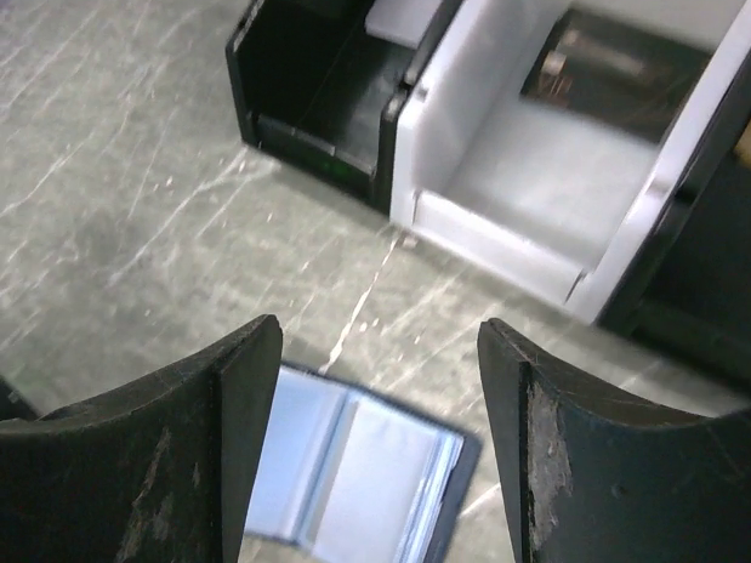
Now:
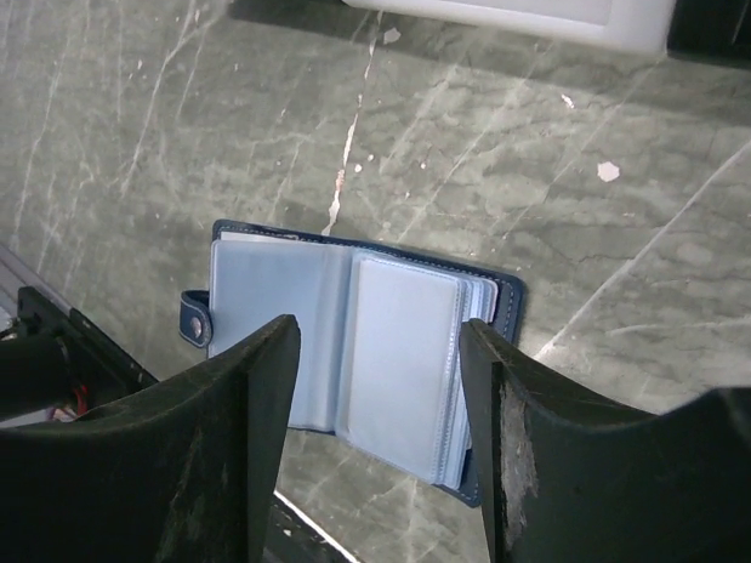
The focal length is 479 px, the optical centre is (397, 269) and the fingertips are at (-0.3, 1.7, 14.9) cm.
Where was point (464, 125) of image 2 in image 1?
[453, 320]
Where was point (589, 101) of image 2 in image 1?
[541, 326]
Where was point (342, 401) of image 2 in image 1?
[312, 518]
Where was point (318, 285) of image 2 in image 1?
[315, 412]
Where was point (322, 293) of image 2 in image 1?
[316, 419]
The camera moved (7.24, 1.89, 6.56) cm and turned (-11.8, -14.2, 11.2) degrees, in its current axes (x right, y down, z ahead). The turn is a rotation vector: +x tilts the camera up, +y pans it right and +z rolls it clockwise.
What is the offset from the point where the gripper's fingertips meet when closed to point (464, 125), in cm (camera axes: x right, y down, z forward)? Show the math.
Match in image 1: (453, 320)
Lens distortion: small
Corrected for the turn = (453, 320) rotated by (11.8, 14.2, -11.2) degrees = (579, 196)
Disparity in x = 579 - 464 = 115 px
Pixels from centre = 579 - 397 = 182 px
Depth = (focal length · move right - pixels from centre · move ahead) / disparity = (479 · 7.24 - 182 · 6.56) / 115 = (3467.96 - 1193.92) / 115 = 2274.04 / 115 = 19.8 cm
Right of the camera = (x - centre x) · depth / focal length = (464 - 397) · 19.8 / 479 = 2.8 cm
Down from the camera = (y - centre y) · depth / focal length = (125 - 269) · 19.8 / 479 = -6.0 cm
From the fingertips = (right, down, depth) - fingertips = (2.8, -6.0, 19.8) - (-0.3, 1.7, 14.9) = (3.1, -7.7, 4.9) cm
Between the fingers? no
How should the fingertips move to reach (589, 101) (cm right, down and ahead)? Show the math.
Match in image 1: (541, 326)
Lens distortion: small
Corrected for the turn = (541, 326) rotated by (11.8, 14.2, -11.2) degrees = (684, 183)
Disparity in x = 684 - 589 = 95 px
Pixels from centre = 684 - 397 = 287 px
Depth = (focal length · move right - pixels from centre · move ahead) / disparity = (479 · 7.24 - 287 · 6.56) / 95 = (3467.96 - 1882.72) / 95 = 1585.24 / 95 = 16.7 cm
Right of the camera = (x - centre x) · depth / focal length = (589 - 397) · 16.7 / 479 = 6.7 cm
Down from the camera = (y - centre y) · depth / focal length = (101 - 269) · 16.7 / 479 = -5.9 cm
From the fingertips = (right, down, depth) - fingertips = (6.7, -5.9, 16.7) - (-0.3, 1.7, 14.9) = (7.0, -7.6, 1.8) cm
Between the fingers? no
